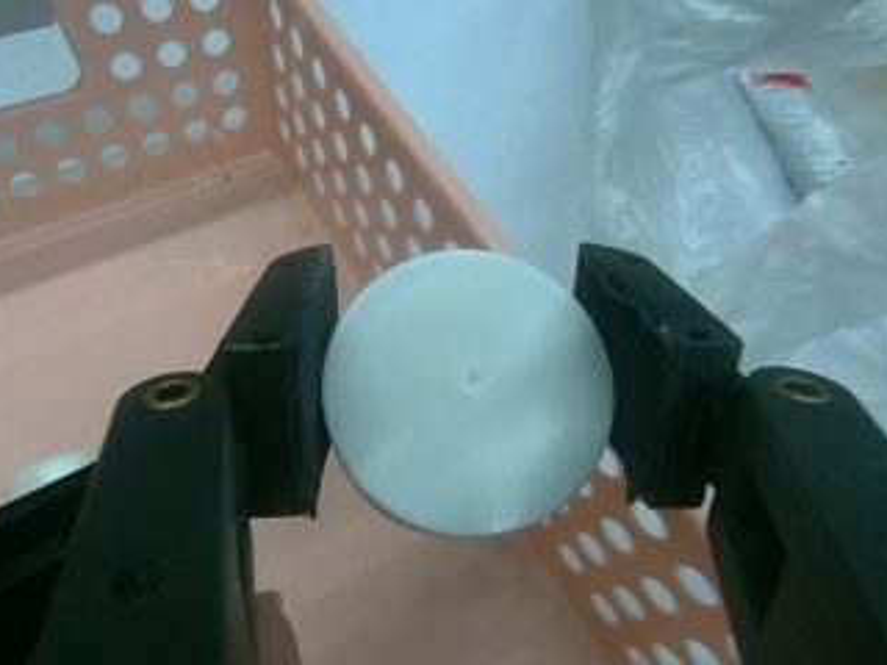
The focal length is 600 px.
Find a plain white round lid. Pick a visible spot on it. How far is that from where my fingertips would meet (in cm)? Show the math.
Where the fingertips would meet: at (451, 307), depth: about 10.8 cm
Plain white round lid: at (467, 378), depth: about 7.7 cm
Ahead = object depth - fingertip depth = 7.7 - 10.8 = -3.1 cm
Right of the fingertips: about 0.1 cm
Down from the fingertips: about 1.0 cm
Straight-line distance = sqrt(ahead^2 + right^2 + down^2) = sqrt((-3.1)^2 + 0.1^2 + 1.0^2) = 3.3 cm
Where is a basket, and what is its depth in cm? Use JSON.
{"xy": [67, 225], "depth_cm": 22.0}
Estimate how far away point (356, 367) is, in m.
0.08
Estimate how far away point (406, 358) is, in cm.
7.8
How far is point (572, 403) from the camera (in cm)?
7.8
